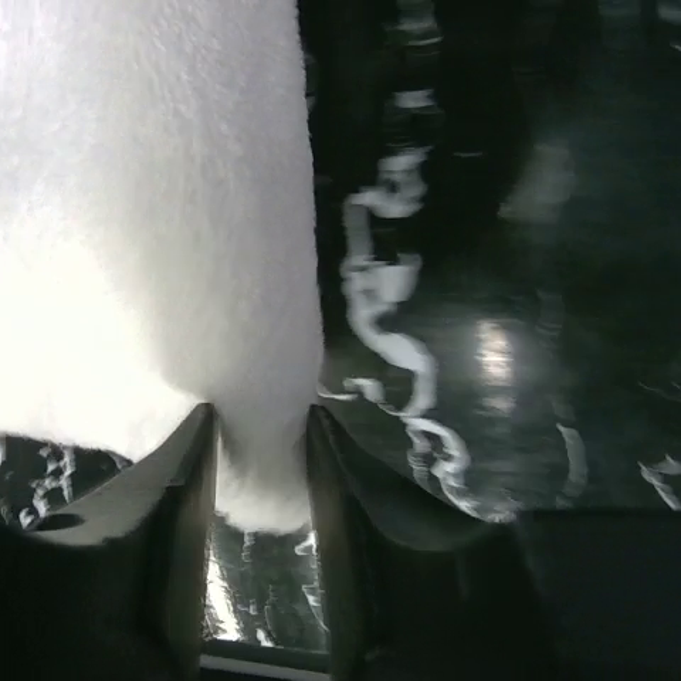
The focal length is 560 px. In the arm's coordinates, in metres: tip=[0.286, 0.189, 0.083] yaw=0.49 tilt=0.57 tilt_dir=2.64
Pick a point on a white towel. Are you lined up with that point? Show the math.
White towel: at (60, 206)
Going straight down, the gripper lands at: (293, 372)
Gap right in the image ≈ -0.099 m
Gap up in the image ≈ 0.045 m
Image right, in the arm's axes = (cos(yaw), sin(yaw)) = (cos(0.49), sin(0.49)) = (0.882, 0.471)
Image up, in the arm's axes = (-sin(yaw), cos(yaw)) = (-0.471, 0.882)
Move = gap right · image right + gap up · image up = -0.099 · (0.882, 0.471) + 0.045 · (-0.471, 0.882) = (-0.109, -0.007) m
Goal = tip + move = (0.286, 0.189) + (-0.109, -0.007) = (0.177, 0.182) m
Distance to move = √((-0.109)² + (-0.007)²) = 0.109 m
Lined up (within 0.02 m)? 0.109 ≥ 0.02, so no
